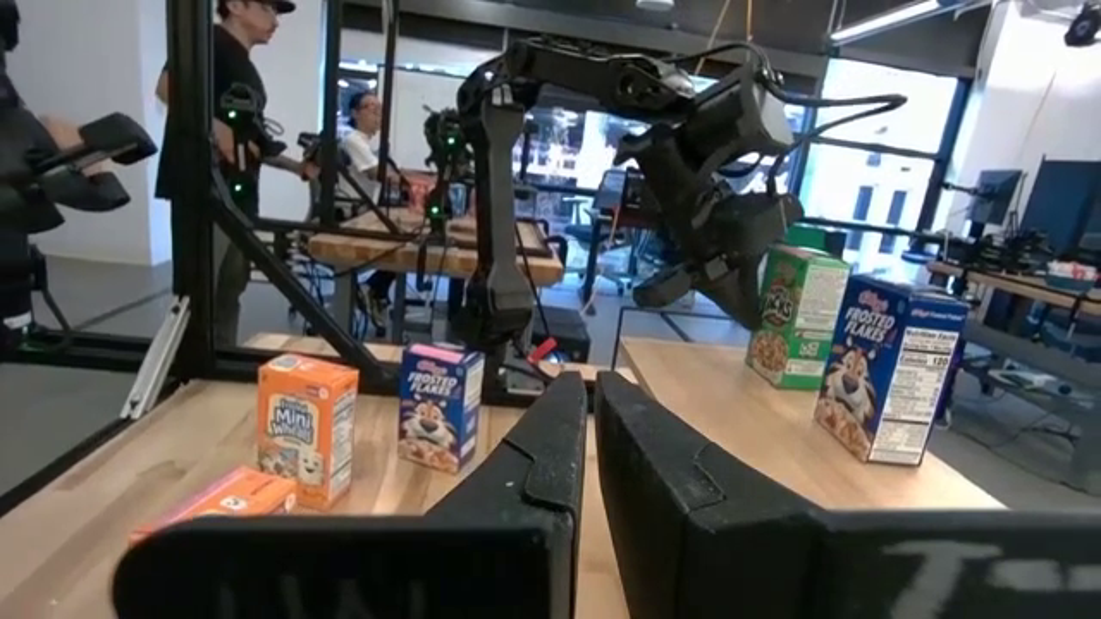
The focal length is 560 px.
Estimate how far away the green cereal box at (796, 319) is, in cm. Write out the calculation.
True size ≈ 12.6 cm
Edge pixels: (782, 388), (811, 250)
Size in the image = √((811 - 782)² + (388 - 250)²) = 141 px
Distance from the camera = focal length · true size / size in the image = 560 · 12.6 / 141 = 50.0 cm
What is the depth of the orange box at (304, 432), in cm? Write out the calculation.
True size ≈ 7.9 cm
Edge pixels: (258, 429), (351, 435)
Size in the image = √((351 - 258)² + (435 - 429)²) = 93 px
Distance from the camera = focal length · true size / size in the image = 560 · 7.9 / 93 = 47.6 cm
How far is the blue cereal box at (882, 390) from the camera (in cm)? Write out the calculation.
True size ≈ 12.2 cm
Edge pixels: (865, 459), (910, 286)
Size in the image = √((910 - 865)² + (459 - 286)²) = 179 px
Distance from the camera = focal length · true size / size in the image = 560 · 12.2 / 179 = 38.2 cm
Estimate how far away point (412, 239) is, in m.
1.952
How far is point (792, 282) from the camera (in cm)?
50.1
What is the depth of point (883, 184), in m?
4.713
